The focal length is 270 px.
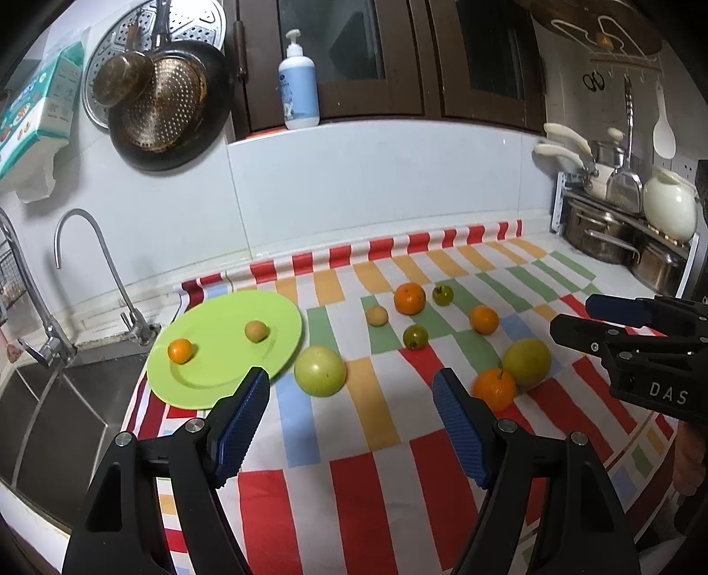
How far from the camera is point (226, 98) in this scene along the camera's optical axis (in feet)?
0.957

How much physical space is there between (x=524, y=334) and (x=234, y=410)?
32.8 cm

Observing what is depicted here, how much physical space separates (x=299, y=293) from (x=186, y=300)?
22.8 cm

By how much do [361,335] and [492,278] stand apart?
9.55 inches

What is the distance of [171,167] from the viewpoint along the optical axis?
33.1 centimetres

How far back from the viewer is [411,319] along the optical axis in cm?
34.0

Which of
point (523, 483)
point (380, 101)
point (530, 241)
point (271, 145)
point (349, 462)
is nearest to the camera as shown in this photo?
point (523, 483)

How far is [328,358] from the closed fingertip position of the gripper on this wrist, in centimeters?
11.9

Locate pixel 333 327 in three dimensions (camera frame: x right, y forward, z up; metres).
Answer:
(-0.022, 0.343, -0.034)

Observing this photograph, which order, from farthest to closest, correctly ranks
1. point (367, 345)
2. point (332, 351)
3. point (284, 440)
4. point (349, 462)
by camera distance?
point (367, 345) → point (332, 351) → point (284, 440) → point (349, 462)

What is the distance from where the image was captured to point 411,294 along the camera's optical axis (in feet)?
1.088

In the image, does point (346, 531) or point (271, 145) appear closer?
point (346, 531)

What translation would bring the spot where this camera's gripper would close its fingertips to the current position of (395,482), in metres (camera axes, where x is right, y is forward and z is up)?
(0.035, 0.043, -0.105)

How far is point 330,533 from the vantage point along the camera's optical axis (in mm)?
142

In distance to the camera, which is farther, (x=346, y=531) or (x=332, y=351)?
(x=332, y=351)

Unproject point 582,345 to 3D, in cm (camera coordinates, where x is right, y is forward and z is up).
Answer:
(12.9, 10.9, -2.5)

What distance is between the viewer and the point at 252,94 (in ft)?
1.176

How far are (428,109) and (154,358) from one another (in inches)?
25.41

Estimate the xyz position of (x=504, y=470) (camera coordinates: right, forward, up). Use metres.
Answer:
(0.040, 0.053, -0.045)

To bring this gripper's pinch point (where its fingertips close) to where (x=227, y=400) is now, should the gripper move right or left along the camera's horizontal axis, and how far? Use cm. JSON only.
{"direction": "left", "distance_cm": 4.4}

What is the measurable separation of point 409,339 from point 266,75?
0.496 meters

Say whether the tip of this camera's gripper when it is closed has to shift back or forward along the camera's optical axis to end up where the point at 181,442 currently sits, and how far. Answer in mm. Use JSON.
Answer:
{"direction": "back", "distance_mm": 69}

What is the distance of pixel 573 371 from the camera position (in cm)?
22.3

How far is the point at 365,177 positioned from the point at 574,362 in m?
0.418

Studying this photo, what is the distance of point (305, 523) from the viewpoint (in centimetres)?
14.8

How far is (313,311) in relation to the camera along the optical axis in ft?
1.231

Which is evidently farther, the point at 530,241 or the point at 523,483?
the point at 530,241
